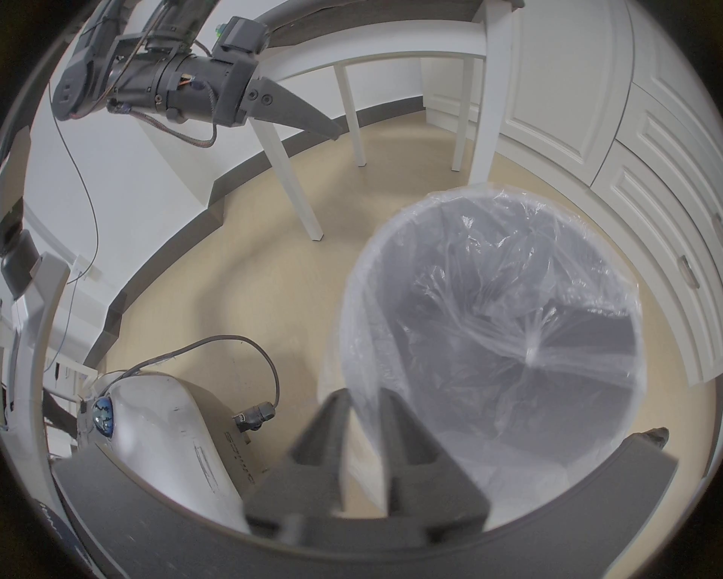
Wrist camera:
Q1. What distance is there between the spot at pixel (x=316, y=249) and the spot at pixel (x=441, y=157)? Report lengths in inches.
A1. Roughly 21.8 in

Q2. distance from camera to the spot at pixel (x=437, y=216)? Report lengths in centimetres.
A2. Roughly 13.3 cm

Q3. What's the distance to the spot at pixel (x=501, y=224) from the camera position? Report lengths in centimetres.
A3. Roughly 13.7 cm

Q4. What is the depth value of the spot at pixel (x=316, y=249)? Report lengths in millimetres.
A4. Roughly 474 mm

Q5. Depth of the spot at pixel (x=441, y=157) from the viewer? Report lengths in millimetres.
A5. Roughly 588 mm

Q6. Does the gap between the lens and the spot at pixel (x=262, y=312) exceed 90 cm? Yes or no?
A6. No

